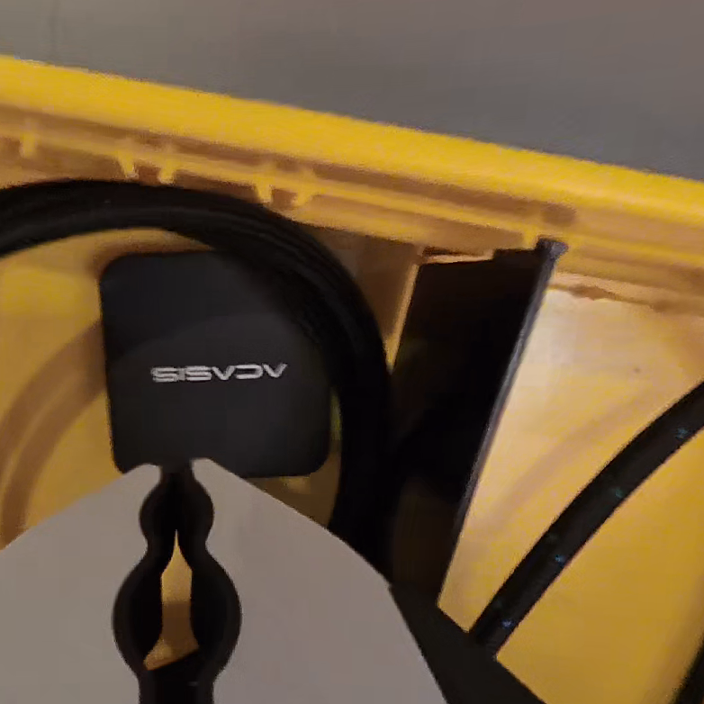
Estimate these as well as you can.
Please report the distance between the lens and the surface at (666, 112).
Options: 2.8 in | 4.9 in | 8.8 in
8.8 in
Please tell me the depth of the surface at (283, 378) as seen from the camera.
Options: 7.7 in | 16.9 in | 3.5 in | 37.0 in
7.7 in
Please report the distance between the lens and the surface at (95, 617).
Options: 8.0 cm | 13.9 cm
8.0 cm
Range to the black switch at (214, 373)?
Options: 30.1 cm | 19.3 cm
19.3 cm
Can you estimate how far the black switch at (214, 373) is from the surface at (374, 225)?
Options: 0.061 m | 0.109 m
0.061 m
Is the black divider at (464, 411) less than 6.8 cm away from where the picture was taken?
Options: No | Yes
No
